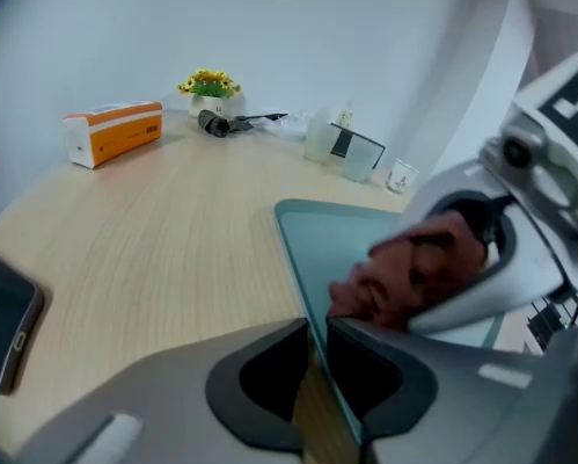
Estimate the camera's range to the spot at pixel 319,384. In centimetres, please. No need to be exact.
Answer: approximately 8 cm
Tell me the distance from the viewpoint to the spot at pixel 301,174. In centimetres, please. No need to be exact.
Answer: approximately 33 cm
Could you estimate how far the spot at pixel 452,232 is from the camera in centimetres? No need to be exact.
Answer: approximately 6 cm
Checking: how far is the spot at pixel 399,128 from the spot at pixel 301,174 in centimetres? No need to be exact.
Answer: approximately 95 cm
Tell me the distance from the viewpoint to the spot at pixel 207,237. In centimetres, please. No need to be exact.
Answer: approximately 15 cm
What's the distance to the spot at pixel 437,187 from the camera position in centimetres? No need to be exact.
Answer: approximately 10 cm
